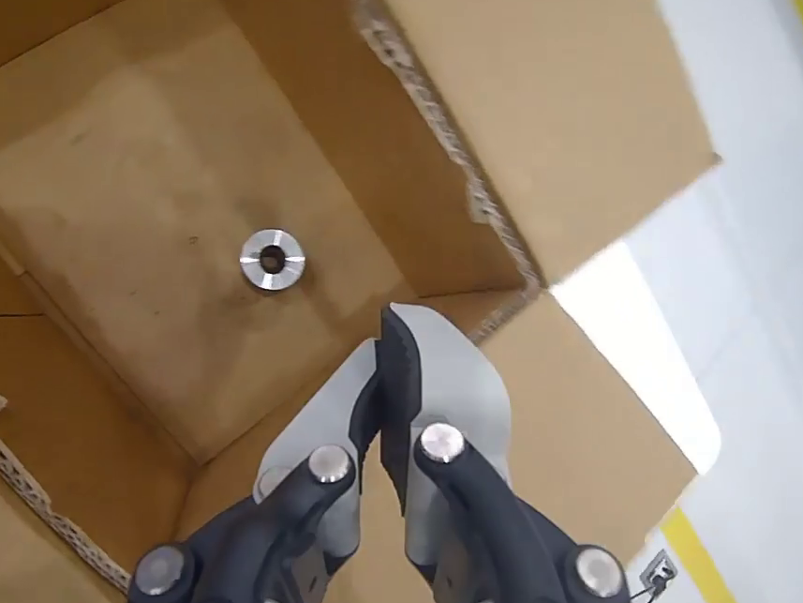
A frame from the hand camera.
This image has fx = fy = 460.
Q1. Which 3D move takes the cardboard box @ x=94, y=53 to the metal cylinder @ x=273, y=256, stated as camera left/right, up/down and forward/back distances?
A: 11.1 cm to the left; 13.3 cm down; 4.1 cm forward
B: 11.1 cm to the right; 13.3 cm down; 4.1 cm forward
C: 11.1 cm to the left; 13.3 cm up; 4.1 cm forward
D: 11.1 cm to the right; 13.3 cm up; 4.1 cm forward
A1. B

Q2. Can you tell me if the metal cylinder is narrow enough for a gripper that opens to 10 cm?
A: Yes
B: No
A2. A

